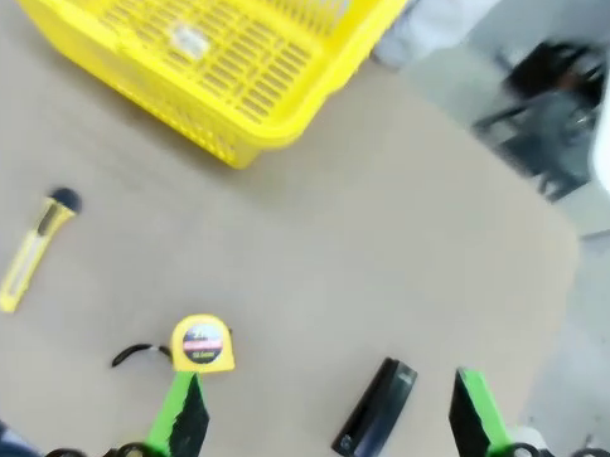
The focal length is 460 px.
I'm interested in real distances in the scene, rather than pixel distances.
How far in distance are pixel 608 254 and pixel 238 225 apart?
1.966 meters

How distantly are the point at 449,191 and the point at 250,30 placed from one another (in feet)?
1.024

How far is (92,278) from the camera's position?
434 mm

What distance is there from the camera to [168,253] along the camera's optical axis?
457mm

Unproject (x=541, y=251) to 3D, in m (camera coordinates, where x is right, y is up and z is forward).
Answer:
(0.321, -0.029, 0.567)

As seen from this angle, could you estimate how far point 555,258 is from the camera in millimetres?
572

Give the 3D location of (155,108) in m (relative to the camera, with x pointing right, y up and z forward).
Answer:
(-0.152, 0.122, 0.439)

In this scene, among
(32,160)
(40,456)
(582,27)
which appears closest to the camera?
(32,160)

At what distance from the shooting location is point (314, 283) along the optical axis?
1.596 ft

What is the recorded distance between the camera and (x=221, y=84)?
1.619 feet

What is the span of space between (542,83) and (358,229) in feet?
5.154

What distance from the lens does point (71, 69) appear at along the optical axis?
0.463 meters

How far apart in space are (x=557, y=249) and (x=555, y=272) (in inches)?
1.30

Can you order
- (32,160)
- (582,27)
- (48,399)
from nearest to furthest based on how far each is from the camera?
(48,399), (32,160), (582,27)

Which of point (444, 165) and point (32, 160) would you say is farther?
point (444, 165)

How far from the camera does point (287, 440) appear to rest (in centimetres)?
45.0

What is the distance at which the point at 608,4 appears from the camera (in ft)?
7.045

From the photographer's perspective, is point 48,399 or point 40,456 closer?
point 48,399

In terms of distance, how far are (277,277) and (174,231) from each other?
0.388 ft

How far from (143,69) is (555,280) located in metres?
0.562

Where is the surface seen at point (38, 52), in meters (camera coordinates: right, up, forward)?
(-0.320, 0.212, 0.456)

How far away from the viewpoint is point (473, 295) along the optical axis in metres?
0.530

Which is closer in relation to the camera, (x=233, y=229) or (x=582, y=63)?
(x=233, y=229)
